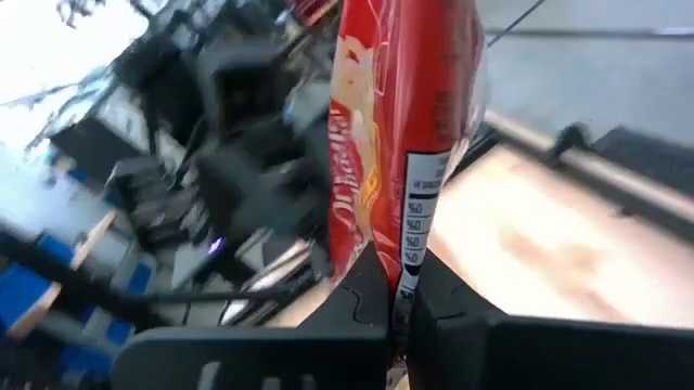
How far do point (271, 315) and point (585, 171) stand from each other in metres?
0.64

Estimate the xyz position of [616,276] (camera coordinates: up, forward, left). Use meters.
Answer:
(-0.089, 0.390, -0.295)

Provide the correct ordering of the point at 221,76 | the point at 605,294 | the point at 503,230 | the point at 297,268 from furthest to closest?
the point at 297,268, the point at 503,230, the point at 605,294, the point at 221,76

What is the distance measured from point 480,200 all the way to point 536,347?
1.972 ft

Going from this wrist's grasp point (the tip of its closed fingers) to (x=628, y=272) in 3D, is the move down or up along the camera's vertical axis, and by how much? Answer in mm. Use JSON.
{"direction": "down", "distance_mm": 65}

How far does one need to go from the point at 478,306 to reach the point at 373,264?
0.093 ft

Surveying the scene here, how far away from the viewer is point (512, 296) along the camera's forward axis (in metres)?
0.44

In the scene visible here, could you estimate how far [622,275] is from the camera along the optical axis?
0.39m

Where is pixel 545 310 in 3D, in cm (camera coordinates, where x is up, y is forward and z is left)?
(-13.1, 40.6, -22.4)

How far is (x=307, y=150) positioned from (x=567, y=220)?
0.40 m

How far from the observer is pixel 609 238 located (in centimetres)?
42.7

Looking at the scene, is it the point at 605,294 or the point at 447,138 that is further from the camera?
the point at 605,294

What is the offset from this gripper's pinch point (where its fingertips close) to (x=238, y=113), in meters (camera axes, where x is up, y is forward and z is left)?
(0.077, 0.138, 0.090)

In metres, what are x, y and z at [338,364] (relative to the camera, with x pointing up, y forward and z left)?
(-0.016, 0.035, 0.001)

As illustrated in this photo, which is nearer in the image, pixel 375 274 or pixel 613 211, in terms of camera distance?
pixel 375 274

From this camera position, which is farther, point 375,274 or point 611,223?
point 611,223

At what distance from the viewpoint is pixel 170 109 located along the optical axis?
0.903 ft

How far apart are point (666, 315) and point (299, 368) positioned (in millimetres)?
444

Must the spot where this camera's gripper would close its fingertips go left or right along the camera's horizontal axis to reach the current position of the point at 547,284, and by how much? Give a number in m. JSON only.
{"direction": "right", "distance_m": 0.228}

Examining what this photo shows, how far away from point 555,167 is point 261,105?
0.49m

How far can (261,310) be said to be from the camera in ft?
2.53

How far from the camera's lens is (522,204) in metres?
0.55

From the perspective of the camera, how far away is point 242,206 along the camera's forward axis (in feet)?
0.78

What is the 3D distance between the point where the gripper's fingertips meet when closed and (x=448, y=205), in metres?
0.56

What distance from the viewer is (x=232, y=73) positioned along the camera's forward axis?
0.24m

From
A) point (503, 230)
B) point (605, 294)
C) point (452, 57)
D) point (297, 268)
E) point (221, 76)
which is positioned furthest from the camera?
point (297, 268)

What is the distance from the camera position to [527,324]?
39mm
